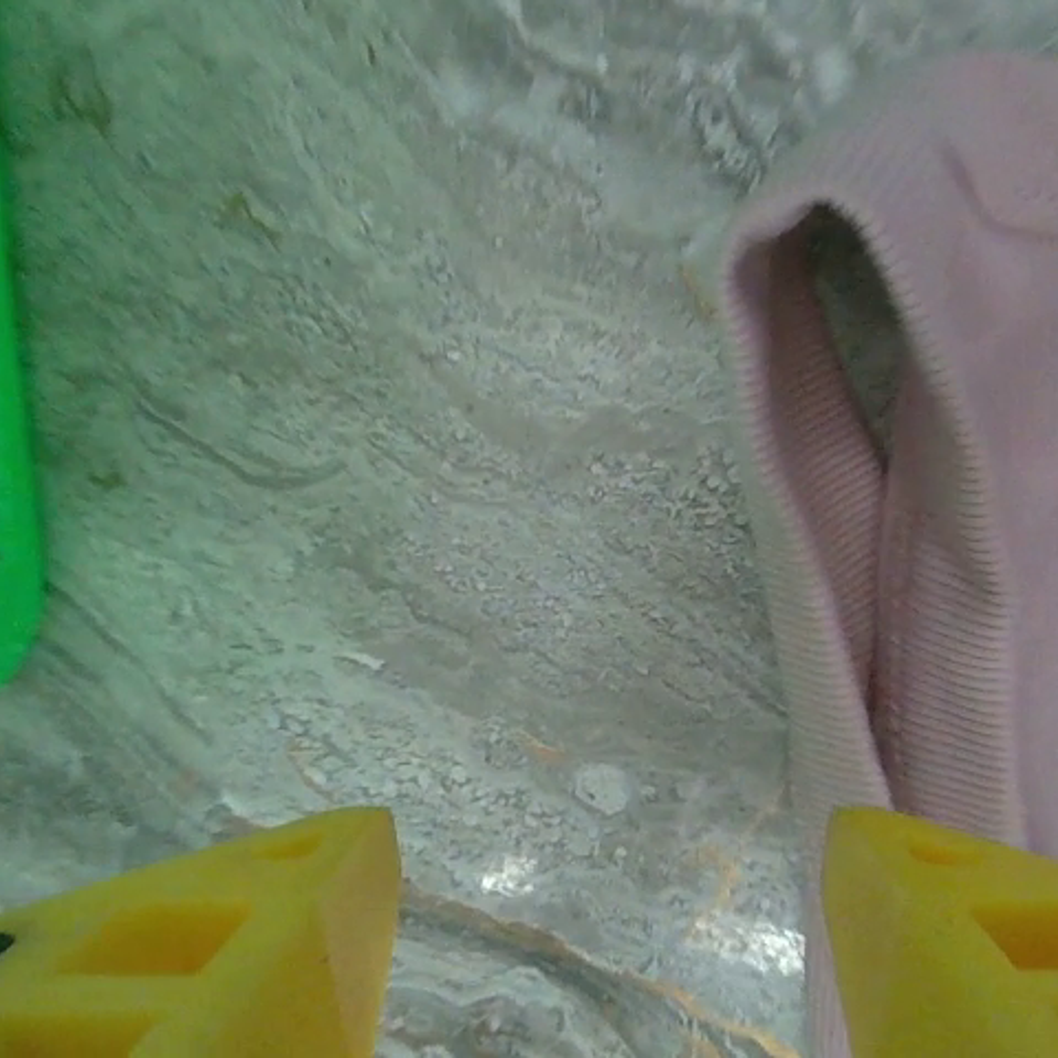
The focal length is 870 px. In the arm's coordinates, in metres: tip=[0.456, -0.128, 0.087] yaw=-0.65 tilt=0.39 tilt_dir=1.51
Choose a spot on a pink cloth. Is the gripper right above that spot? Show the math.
Pink cloth: at (1034, 611)
Going straight down, the gripper lands at: (689, 679)
Error right in the image ≈ 0.056 m
Error up in the image ≈ 0.015 m
Image right, in the arm's axes = (cos(yaw), sin(yaw)) = (cos(-0.65), sin(-0.65)) = (0.796, -0.605)
Image up, in the arm's axes = (-sin(yaw), cos(yaw)) = (0.605, 0.796)
Move = error right × image right + error up × image up = 0.056 × (0.796, -0.605) + 0.015 × (0.605, 0.796) = (0.054, -0.022) m
Target = tip + move = (0.456, -0.128) + (0.054, -0.022) = (0.510, -0.150) m
Length of the move = √(0.054² + (-0.022)²) = 0.058 m
Lined up (within 0.02 m)? 0.058 ≥ 0.02, so no
